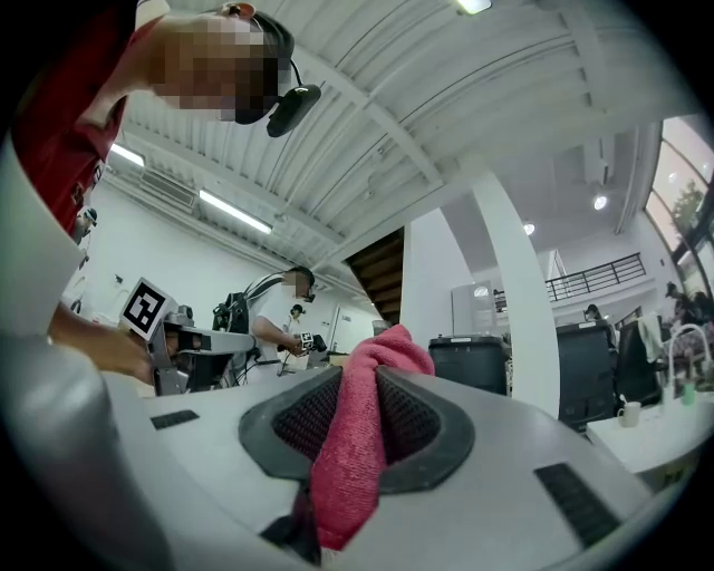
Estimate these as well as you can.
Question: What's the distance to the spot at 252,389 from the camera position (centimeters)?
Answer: 6

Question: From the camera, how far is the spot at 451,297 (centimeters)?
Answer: 225

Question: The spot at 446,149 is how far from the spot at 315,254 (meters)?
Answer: 2.80

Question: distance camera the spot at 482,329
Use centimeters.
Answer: 174

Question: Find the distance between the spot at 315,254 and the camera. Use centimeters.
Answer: 335

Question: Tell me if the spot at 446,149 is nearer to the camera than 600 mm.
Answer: Nope

